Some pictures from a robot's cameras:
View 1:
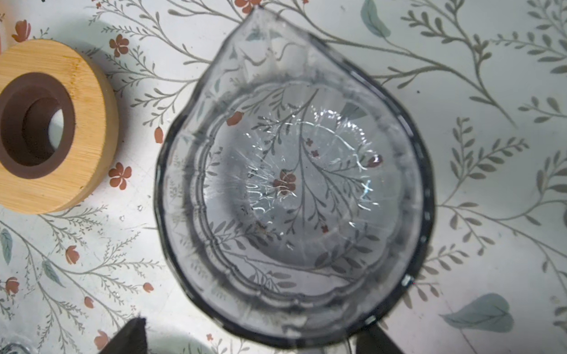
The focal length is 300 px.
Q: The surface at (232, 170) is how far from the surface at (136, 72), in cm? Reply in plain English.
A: Just about 8.9 centimeters.
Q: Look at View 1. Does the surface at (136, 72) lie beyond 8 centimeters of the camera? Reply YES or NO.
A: YES
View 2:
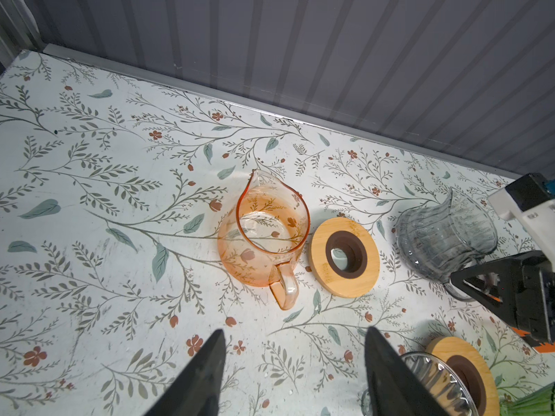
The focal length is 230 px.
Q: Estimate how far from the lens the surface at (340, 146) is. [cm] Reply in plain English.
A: Estimated at 41.6 centimeters.
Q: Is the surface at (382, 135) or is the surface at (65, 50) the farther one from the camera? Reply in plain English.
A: I think the surface at (382, 135).
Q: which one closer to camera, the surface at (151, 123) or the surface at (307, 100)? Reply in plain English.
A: Pretty sure it's the surface at (151, 123).
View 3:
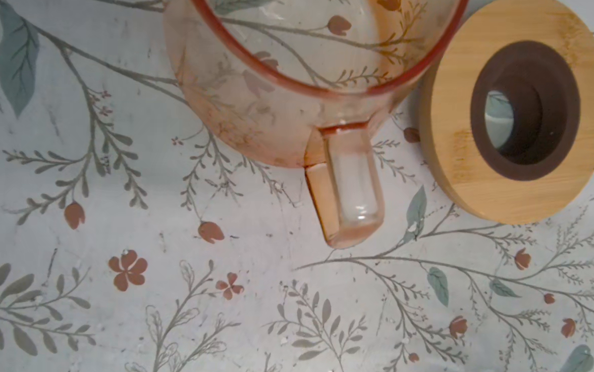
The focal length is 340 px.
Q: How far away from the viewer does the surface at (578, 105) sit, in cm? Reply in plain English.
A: Maybe 15.8 centimeters.
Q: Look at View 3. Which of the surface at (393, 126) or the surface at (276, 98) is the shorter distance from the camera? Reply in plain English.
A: The surface at (276, 98).
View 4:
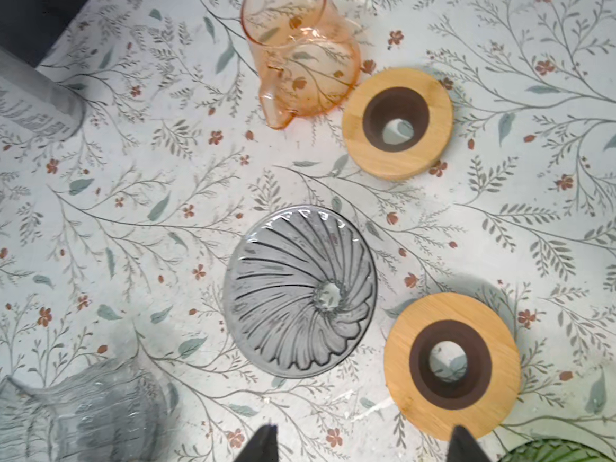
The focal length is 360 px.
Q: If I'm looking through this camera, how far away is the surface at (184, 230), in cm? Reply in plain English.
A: Roughly 39.0 centimeters.
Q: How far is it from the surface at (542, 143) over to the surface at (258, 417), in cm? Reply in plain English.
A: Straight line: 33.7 centimeters.
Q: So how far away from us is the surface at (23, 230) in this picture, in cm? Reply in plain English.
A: Close to 46.1 centimeters.
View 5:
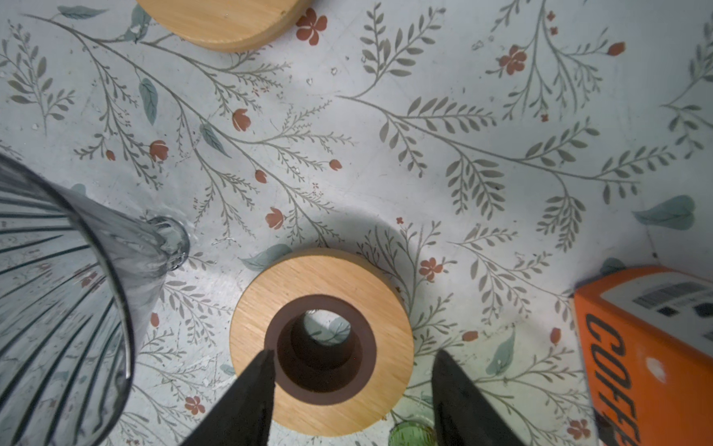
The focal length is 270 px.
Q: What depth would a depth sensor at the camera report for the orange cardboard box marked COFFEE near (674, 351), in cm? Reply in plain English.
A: Looks like 11.3 centimeters.
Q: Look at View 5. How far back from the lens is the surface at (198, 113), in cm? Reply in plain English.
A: The surface at (198, 113) sits about 15.3 centimeters away.
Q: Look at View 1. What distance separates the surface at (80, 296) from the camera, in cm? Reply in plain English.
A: Its depth is about 19.2 centimeters.
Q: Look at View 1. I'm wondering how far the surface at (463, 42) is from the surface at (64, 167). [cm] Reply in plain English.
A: Approximately 23.0 centimeters.
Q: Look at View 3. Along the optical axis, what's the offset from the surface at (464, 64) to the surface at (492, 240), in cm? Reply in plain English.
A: The surface at (492, 240) sits 3.3 centimeters further back.
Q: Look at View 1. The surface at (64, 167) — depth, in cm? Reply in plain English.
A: 16.4 centimeters or so.
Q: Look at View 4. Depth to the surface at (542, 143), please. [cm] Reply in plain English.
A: Close to 28.8 centimeters.
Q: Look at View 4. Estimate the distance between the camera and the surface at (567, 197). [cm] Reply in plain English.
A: Depth: 27.2 centimeters.
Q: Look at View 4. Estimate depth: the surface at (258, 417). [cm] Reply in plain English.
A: Somewhere near 31.7 centimeters.
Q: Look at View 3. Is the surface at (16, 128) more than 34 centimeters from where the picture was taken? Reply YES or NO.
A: NO
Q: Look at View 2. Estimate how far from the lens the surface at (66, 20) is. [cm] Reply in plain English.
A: 35.8 centimeters.
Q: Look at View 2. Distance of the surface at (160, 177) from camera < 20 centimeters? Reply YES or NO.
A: NO
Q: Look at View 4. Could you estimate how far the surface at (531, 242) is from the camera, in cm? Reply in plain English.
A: It's about 27.3 centimeters away.
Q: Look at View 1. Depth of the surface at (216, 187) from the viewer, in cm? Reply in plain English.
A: About 18.3 centimeters from the camera.
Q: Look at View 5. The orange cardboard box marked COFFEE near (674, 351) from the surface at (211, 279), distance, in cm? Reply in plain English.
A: Close to 22.7 centimeters.
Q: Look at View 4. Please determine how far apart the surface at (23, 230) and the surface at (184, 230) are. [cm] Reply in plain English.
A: approx 20.7 centimeters
